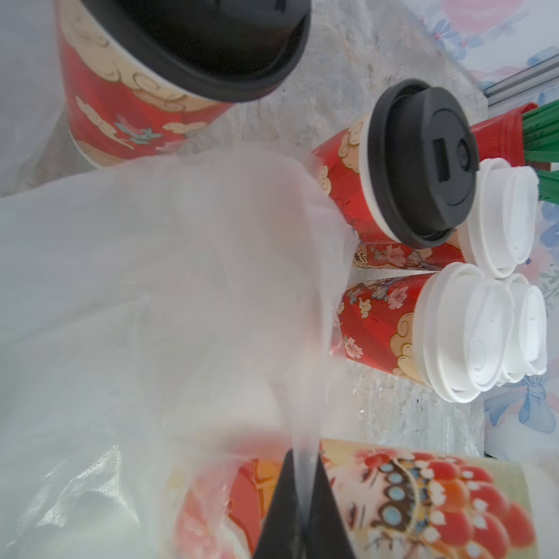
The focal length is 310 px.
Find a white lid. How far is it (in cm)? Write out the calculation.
Position in the image: (465, 303)
Opposite edges: (444, 399), (475, 266)
Size in the image = √((475 − 444)² + (399 − 266)²) = 137 px
Actual size ≈ 8.5 cm
Distance = focal length × actual size / size in the image = 310 × 8.5 / 137 = 19.2 cm
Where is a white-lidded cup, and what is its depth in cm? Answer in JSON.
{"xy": [527, 344], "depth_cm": 25.0}
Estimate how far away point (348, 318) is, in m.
0.258
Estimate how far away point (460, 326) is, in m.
0.187
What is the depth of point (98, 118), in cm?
15.1
